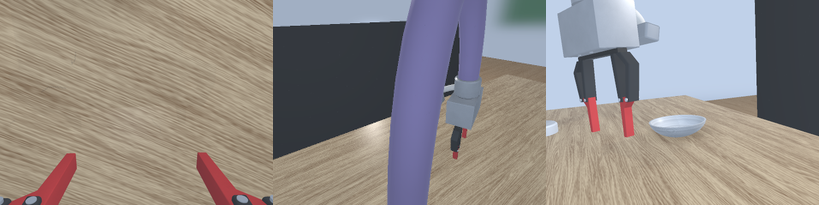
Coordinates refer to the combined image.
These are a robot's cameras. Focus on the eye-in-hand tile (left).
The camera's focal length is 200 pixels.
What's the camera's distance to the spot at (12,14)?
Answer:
15.0cm.
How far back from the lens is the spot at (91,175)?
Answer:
18.7cm.
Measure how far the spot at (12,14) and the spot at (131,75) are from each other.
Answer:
10.1cm.
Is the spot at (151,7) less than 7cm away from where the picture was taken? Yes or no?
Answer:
No.
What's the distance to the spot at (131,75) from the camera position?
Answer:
16.8cm.
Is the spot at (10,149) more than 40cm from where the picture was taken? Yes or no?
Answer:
No.
